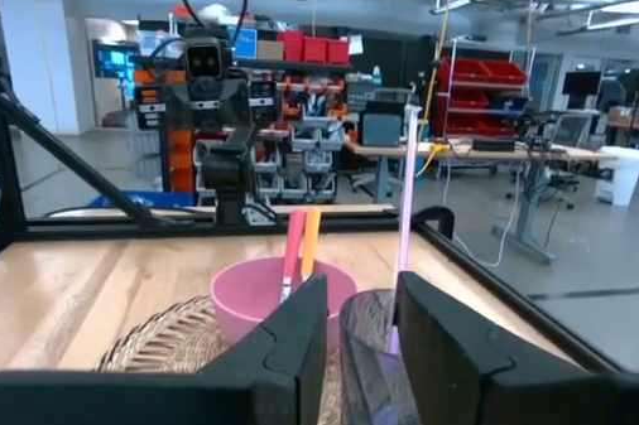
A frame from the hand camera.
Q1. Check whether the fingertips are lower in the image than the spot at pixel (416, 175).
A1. yes

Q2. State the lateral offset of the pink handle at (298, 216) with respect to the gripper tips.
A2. 3.7cm left

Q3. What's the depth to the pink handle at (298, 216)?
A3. ~50.3cm

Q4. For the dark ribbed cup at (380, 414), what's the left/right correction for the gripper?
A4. 2.9cm right

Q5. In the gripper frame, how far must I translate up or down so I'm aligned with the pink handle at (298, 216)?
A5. 11.8cm down

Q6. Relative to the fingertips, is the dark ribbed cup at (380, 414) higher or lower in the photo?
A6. lower

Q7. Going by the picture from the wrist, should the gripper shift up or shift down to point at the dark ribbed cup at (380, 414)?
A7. down

